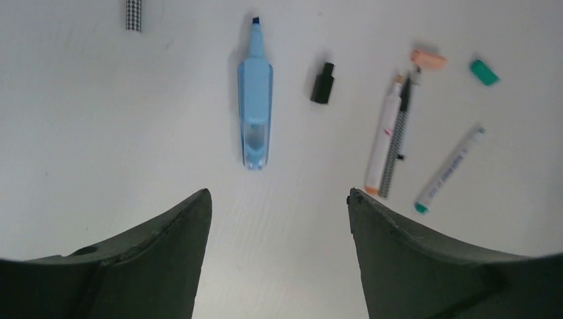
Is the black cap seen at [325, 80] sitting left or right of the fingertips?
right

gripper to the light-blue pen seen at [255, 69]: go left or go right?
left

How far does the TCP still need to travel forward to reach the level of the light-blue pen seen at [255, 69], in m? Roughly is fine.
0.11

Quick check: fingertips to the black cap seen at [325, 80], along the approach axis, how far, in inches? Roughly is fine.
5

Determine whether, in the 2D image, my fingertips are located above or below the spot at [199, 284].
above

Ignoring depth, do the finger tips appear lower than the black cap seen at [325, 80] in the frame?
yes

